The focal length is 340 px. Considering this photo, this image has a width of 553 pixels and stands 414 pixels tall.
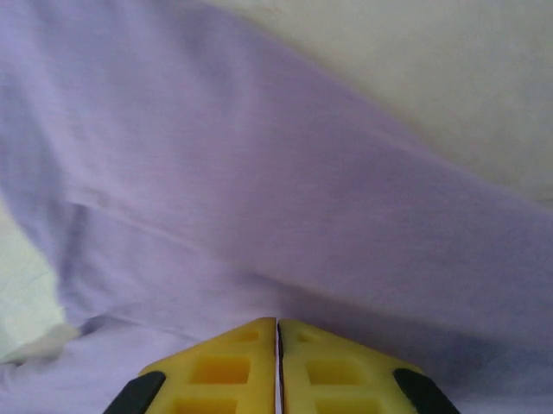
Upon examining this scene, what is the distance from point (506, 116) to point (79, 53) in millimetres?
118

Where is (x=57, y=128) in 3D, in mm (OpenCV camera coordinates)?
(-76, -28, 118)

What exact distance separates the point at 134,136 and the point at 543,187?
0.104 m

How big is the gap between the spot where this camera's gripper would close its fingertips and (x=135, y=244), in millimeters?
62

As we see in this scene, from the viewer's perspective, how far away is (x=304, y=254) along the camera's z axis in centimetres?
9.1

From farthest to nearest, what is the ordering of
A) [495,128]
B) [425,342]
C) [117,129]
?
[117,129], [425,342], [495,128]

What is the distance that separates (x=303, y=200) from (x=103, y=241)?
0.284ft

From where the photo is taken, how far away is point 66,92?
0.369 feet

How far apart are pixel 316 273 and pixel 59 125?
4.01 inches

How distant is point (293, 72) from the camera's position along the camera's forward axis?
7.7 cm

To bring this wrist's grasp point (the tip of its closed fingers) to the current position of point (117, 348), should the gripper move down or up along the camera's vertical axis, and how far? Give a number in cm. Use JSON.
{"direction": "down", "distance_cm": 2.6}

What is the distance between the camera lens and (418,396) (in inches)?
2.21

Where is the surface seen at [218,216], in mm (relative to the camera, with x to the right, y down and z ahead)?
(-16, 2, 100)

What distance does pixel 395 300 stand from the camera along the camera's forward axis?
83mm

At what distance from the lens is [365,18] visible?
0.066 meters

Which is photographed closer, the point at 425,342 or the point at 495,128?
the point at 495,128

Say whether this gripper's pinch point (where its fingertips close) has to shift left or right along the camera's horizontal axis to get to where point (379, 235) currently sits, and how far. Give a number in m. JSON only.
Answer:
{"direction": "right", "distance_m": 0.024}

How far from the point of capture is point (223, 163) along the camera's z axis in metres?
0.095

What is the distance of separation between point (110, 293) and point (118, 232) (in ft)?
0.106

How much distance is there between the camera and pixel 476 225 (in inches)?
2.83

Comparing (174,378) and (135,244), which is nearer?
(174,378)

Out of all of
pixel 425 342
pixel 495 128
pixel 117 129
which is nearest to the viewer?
pixel 495 128

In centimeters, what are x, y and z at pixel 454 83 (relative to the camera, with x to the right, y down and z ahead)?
(3.3, -2.3, 6.2)

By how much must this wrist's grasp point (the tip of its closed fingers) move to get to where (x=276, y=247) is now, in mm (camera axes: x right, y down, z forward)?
(0, -24, 2)

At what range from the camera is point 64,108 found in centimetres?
11.4

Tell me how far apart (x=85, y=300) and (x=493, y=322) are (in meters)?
0.148

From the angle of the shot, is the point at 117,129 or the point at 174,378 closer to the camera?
the point at 174,378
